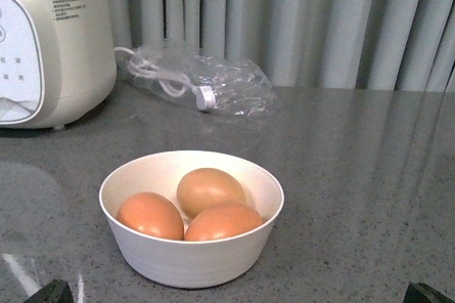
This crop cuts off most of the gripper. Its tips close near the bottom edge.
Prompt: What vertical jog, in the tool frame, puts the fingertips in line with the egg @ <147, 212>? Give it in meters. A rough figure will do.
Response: Down by 0.06 m

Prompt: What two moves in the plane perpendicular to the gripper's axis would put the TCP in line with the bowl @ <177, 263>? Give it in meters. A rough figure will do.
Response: Left by 0.02 m and down by 0.08 m

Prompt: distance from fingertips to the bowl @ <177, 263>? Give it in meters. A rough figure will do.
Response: 0.13 m

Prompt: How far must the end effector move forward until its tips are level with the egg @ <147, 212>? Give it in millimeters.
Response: 140 mm

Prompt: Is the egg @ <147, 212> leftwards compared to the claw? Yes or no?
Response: Yes

